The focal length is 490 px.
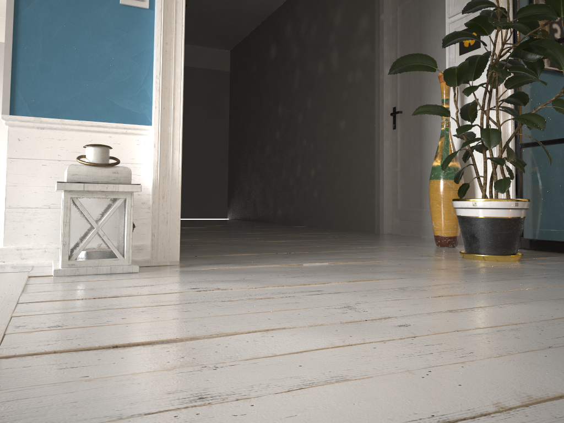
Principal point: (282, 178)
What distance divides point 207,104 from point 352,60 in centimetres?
404

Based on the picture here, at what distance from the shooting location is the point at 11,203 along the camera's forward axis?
1.93m

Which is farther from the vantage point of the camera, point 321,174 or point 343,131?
point 321,174

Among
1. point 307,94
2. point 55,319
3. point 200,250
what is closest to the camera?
point 55,319

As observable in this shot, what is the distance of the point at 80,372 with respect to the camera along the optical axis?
29.1 inches

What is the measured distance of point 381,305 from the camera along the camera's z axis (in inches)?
48.9

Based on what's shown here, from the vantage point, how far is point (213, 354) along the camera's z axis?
0.84 metres

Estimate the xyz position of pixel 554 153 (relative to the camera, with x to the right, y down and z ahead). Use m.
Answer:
(1.58, -0.14, 2.81)

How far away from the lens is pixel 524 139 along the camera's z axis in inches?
118

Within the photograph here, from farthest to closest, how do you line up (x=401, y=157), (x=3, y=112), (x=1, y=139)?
(x=1, y=139) > (x=401, y=157) > (x=3, y=112)

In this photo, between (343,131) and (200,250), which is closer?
(200,250)

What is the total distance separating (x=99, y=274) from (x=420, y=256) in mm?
1549

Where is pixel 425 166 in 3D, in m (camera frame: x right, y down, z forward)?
(1.22, -0.10, 4.13)

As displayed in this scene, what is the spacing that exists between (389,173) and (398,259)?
7.48ft

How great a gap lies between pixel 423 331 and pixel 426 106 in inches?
69.2

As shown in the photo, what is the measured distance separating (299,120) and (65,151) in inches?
167

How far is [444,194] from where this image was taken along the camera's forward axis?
3.00 m

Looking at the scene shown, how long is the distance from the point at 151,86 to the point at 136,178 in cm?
42

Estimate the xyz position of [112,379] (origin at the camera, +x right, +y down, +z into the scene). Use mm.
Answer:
(-245, 290, 702)

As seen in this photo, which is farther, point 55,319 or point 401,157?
point 401,157

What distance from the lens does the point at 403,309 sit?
1.20 metres

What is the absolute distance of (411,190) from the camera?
169 inches

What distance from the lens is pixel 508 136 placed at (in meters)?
3.04
